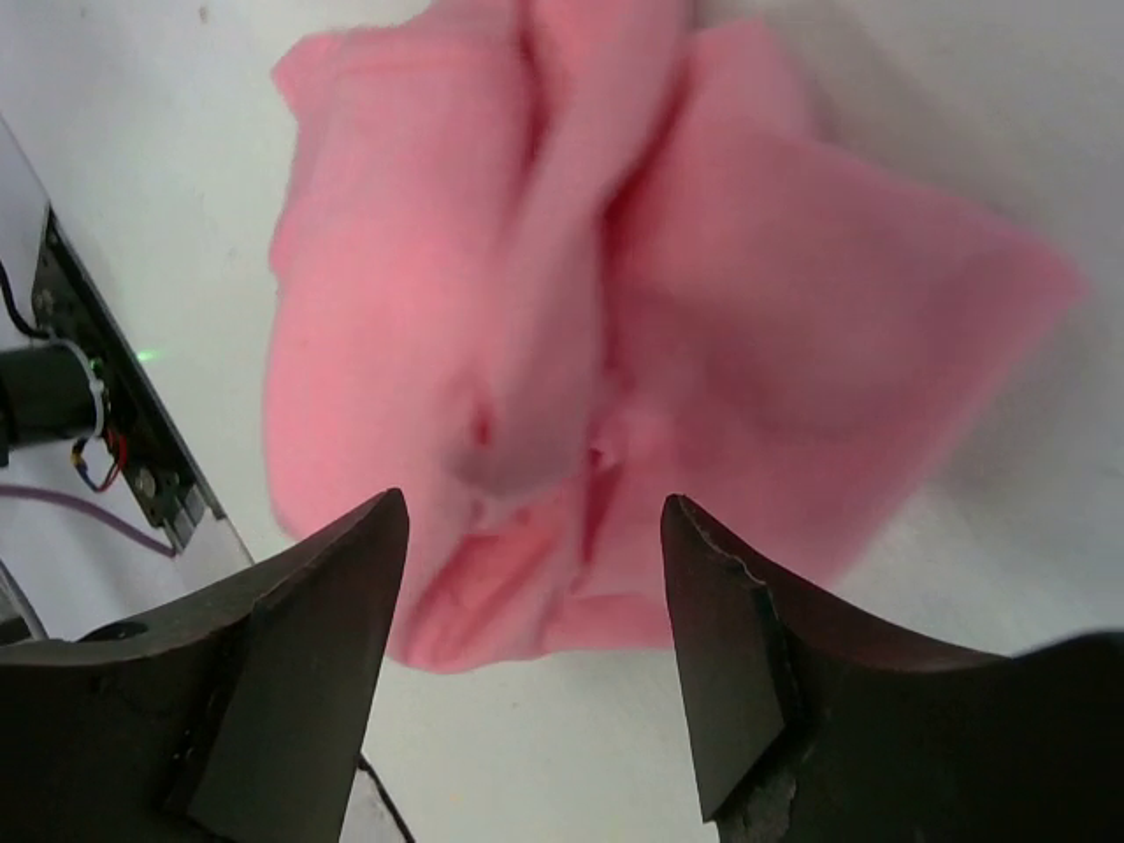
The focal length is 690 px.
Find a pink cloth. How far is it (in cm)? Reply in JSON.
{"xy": [590, 280], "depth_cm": 14.6}
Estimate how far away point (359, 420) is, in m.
0.17
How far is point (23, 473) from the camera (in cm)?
62.8
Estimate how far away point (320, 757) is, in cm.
9.9
